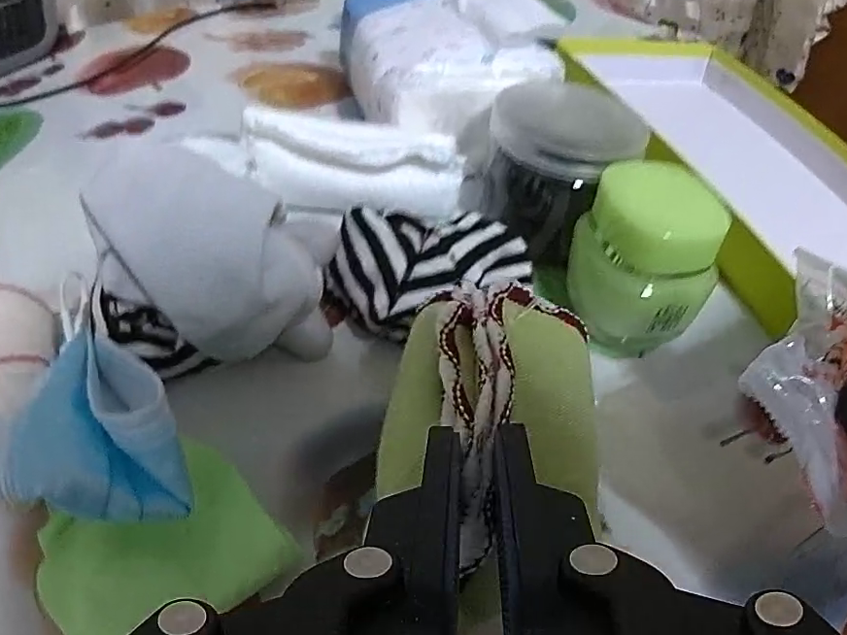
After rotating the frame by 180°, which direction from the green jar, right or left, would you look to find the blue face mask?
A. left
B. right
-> B. right
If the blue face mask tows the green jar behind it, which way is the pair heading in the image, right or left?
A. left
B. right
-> A. left
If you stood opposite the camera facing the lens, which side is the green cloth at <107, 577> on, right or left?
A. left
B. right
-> B. right
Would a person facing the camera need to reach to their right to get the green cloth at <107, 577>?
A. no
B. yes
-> B. yes
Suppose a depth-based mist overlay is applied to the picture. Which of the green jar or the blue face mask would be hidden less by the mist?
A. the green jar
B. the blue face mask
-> B. the blue face mask
